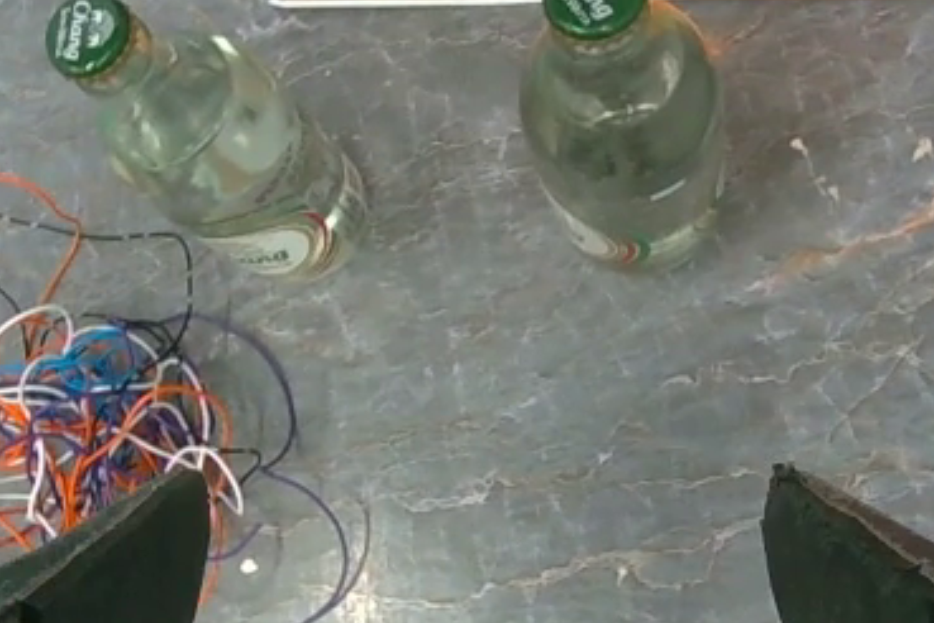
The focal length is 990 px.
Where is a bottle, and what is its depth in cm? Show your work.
Location: (206, 132)
Opposite edges: (147, 195), (262, 67)
Size in the image = √((262 − 147)² + (195 − 67)²) = 172 px
True size ≈ 5.8 cm
Depth = focal length × true size / size in the image = 990 × 5.8 / 172 = 33.4 cm
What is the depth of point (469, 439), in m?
0.410
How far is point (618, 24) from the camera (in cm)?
24.7
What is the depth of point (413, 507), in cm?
41.0
